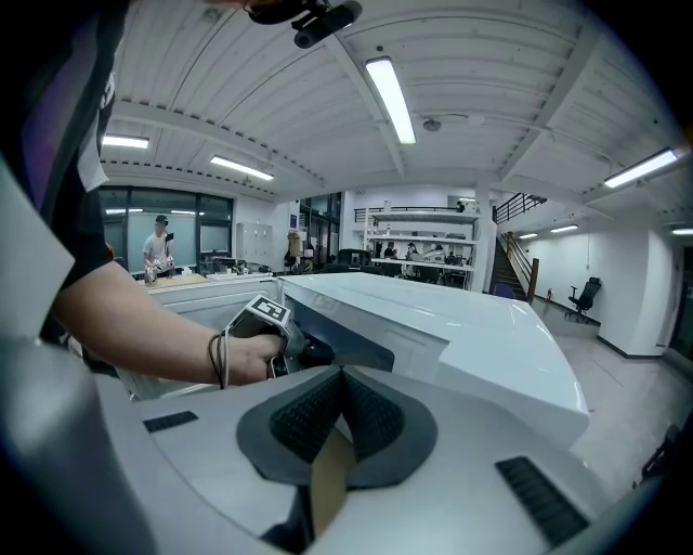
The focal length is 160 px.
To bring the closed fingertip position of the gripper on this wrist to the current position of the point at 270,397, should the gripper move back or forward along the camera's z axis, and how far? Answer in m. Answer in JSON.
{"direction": "back", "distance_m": 0.042}

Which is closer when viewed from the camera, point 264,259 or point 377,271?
point 377,271

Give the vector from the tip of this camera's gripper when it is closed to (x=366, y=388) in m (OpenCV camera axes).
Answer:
(0.019, 0.003, -0.028)

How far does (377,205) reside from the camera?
498.8 centimetres

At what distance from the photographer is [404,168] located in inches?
105.24

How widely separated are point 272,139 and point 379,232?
94.87 inches

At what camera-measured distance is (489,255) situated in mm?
3503

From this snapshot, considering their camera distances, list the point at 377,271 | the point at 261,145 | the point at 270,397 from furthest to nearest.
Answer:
the point at 261,145, the point at 377,271, the point at 270,397

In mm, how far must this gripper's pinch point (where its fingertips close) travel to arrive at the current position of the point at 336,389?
19

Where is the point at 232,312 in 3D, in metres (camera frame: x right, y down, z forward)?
(-0.226, 0.057, 0.291)

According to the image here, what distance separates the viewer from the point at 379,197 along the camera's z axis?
4912mm

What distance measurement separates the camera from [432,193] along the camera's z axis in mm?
4178

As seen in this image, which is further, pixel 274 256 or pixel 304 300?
pixel 274 256

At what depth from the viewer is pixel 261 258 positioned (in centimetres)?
400.6

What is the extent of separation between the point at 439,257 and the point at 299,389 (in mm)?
2982

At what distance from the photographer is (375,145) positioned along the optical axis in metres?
2.130

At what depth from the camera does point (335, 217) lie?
526.5 cm

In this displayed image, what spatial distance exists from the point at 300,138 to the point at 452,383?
305.1cm

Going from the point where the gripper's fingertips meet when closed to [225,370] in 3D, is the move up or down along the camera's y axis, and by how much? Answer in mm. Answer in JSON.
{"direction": "down", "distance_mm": 47}

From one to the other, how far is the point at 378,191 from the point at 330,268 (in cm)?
473.0

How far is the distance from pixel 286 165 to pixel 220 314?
331.5 centimetres

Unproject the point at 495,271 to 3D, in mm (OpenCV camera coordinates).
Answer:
(4520, -386, 3876)

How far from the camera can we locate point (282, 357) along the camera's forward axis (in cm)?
20.2

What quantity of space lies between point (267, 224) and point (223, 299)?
14.591 feet

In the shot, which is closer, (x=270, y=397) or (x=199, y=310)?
(x=270, y=397)

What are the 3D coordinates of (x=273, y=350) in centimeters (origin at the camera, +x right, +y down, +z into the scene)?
(-9.4, 8.8, 20.0)

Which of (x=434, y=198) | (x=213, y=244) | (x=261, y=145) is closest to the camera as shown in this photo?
(x=261, y=145)
